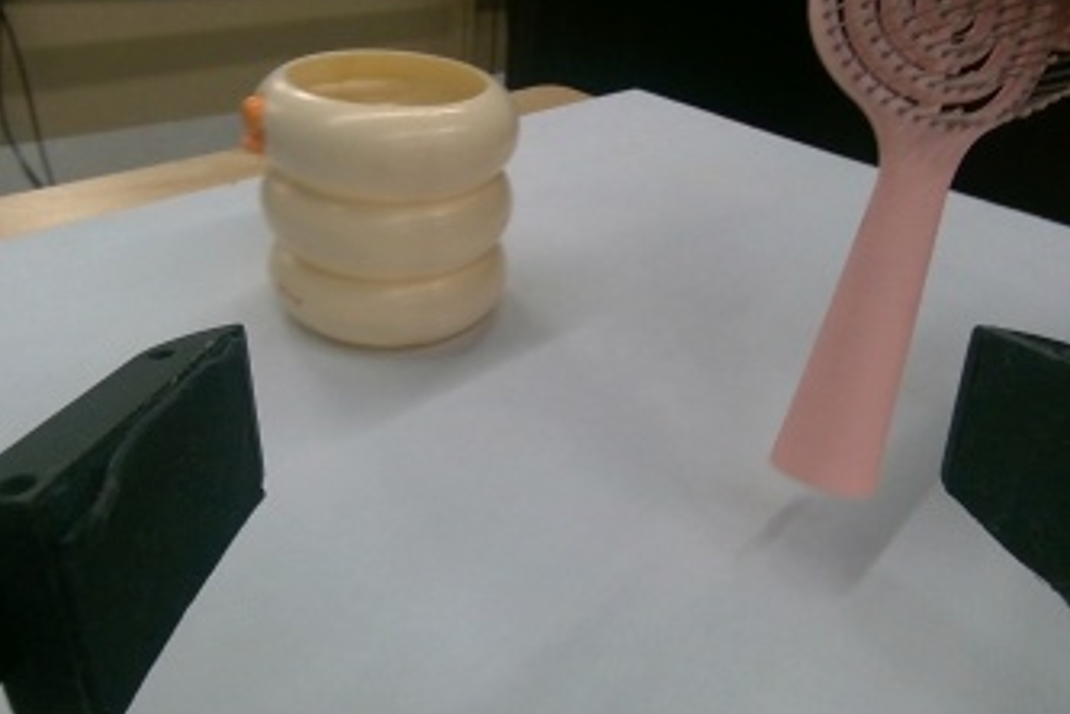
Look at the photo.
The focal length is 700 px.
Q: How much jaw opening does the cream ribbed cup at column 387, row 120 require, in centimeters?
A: approximately 9.5cm
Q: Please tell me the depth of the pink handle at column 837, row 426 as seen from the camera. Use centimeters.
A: approximately 20.5cm
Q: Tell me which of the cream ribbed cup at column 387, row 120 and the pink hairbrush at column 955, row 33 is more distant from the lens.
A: the cream ribbed cup
